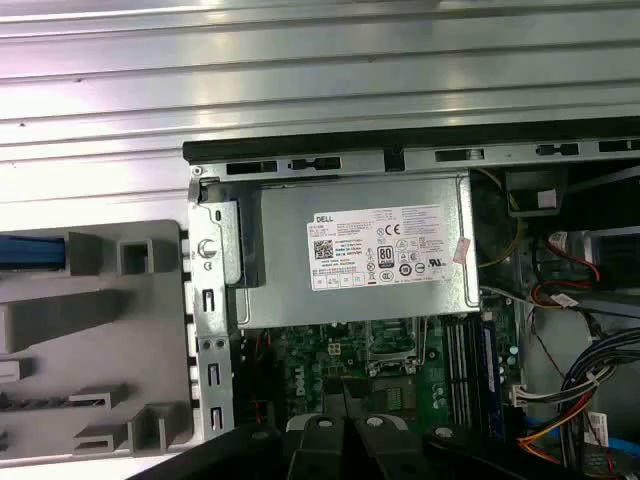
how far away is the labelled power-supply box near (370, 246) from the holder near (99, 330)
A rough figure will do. approx. 281 mm
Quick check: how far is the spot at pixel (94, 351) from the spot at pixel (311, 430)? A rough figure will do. approx. 327 mm
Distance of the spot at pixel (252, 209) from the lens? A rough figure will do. approx. 215 mm
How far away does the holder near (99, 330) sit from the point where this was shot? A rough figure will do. approx. 362 mm
